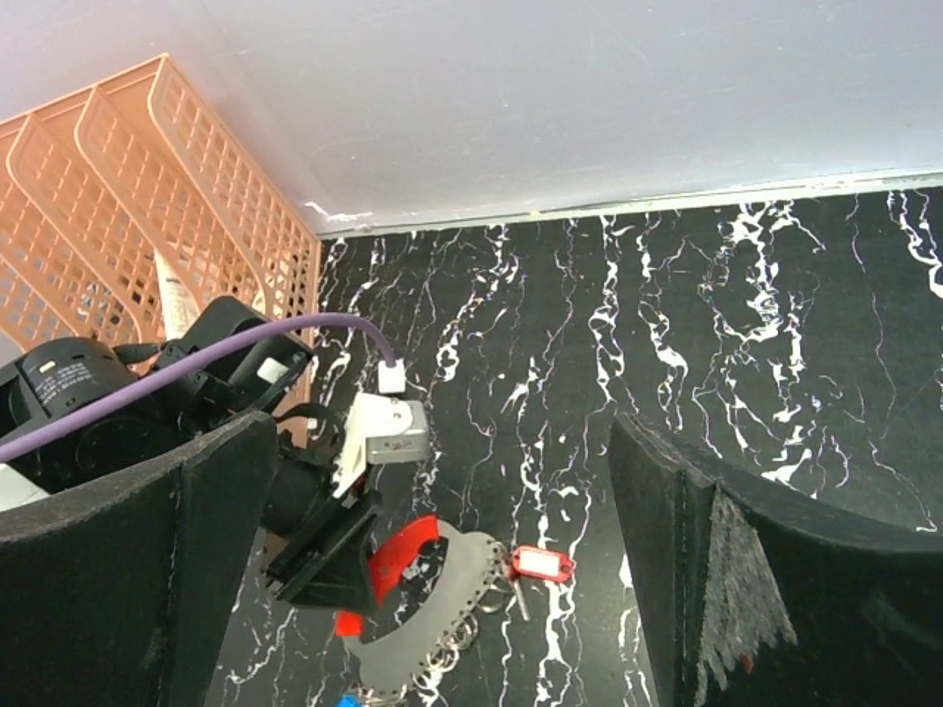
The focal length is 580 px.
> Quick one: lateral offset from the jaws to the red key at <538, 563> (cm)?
It comes to 6.2 cm to the right.
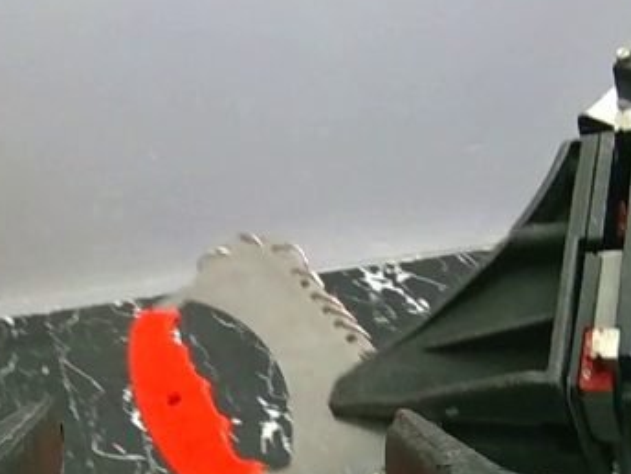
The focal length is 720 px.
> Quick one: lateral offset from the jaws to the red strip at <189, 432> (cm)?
It comes to 1.2 cm to the left.
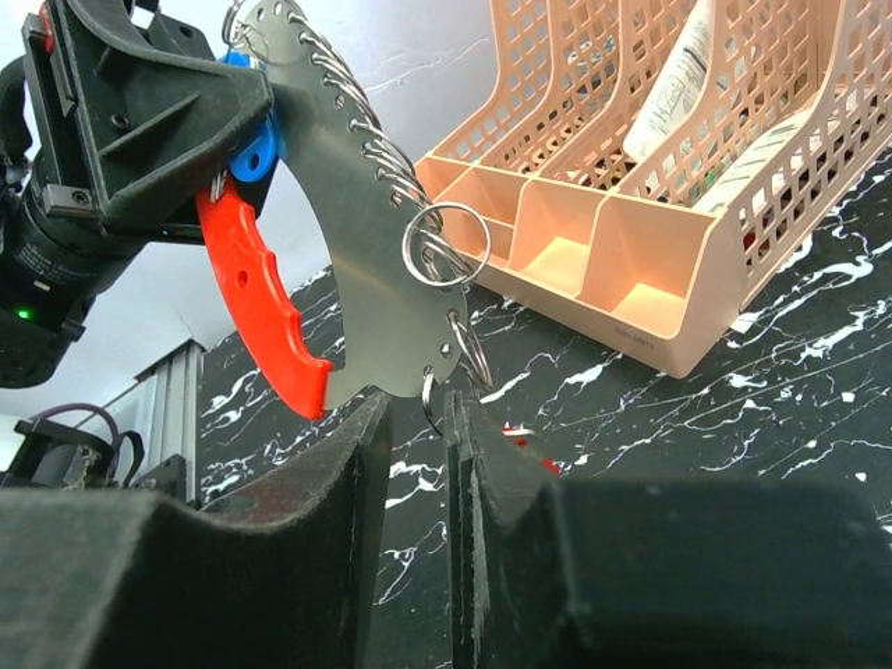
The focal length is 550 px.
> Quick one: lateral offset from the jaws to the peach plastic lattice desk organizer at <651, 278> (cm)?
It comes to 16.6 cm to the right.
